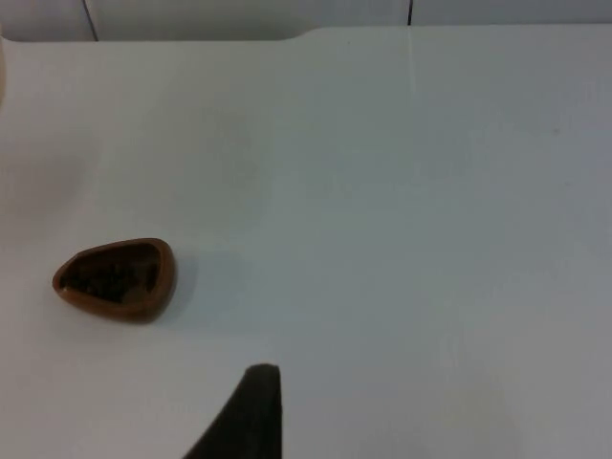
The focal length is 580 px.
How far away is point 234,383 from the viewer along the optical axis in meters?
0.423

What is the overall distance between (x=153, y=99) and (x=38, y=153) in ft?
0.435

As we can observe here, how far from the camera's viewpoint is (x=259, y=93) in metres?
0.647

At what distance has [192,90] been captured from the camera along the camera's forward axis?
654 millimetres

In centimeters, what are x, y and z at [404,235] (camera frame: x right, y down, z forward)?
(8.7, -0.9, 50.6)

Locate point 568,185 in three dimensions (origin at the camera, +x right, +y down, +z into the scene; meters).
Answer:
(0.241, -0.055, 0.538)

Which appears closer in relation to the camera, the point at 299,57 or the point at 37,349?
the point at 37,349

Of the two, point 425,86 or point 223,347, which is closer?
point 223,347

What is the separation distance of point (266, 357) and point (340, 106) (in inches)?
12.14

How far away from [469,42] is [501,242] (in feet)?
1.019

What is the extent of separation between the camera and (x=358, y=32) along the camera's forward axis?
0.718 metres

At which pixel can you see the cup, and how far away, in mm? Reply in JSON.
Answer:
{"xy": [118, 277], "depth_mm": 481}

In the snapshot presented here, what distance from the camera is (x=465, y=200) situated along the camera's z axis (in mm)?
531

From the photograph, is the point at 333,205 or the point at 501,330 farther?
the point at 333,205

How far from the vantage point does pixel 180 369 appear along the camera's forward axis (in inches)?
17.01

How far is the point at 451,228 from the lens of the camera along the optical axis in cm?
51.0

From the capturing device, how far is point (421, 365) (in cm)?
42.6

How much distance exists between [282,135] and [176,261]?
18.5 centimetres
